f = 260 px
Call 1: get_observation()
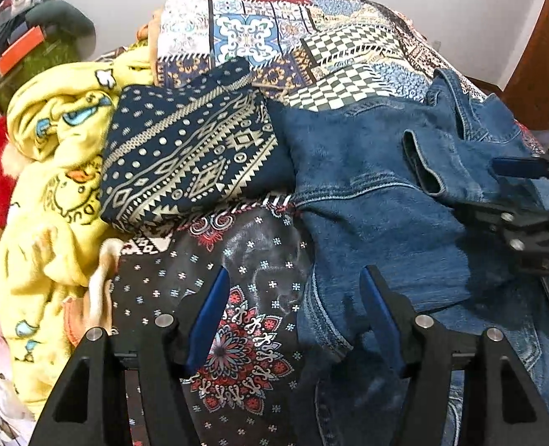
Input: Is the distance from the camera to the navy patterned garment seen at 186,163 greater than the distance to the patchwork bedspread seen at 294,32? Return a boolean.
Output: False
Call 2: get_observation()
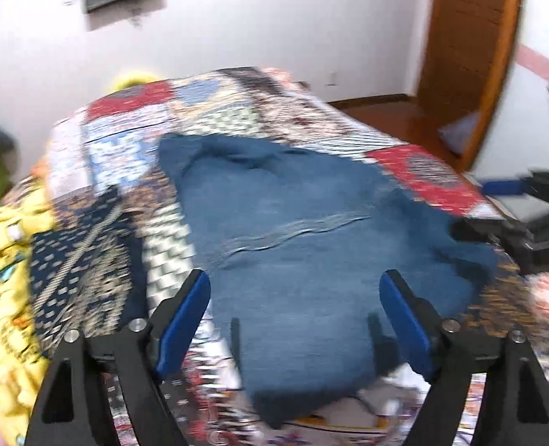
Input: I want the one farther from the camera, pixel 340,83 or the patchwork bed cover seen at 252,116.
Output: pixel 340,83
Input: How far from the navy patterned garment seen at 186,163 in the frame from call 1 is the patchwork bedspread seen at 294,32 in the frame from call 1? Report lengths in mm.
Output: 396
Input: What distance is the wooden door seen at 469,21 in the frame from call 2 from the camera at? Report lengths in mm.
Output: 910
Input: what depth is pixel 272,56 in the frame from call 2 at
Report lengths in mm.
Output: 1223
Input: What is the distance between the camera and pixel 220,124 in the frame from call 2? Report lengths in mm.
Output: 465
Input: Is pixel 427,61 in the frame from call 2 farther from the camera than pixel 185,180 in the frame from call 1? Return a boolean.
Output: True
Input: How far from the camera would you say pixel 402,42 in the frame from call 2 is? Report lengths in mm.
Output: 1408
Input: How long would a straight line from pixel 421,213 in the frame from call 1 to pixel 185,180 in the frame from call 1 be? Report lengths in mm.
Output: 217
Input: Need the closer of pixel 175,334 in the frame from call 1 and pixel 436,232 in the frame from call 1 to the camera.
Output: pixel 175,334 in the frame from call 1
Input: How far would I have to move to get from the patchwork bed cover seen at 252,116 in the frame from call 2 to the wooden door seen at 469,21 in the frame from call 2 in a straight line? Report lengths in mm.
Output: 1779
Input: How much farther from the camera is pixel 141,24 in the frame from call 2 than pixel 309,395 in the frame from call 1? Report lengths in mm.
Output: 650
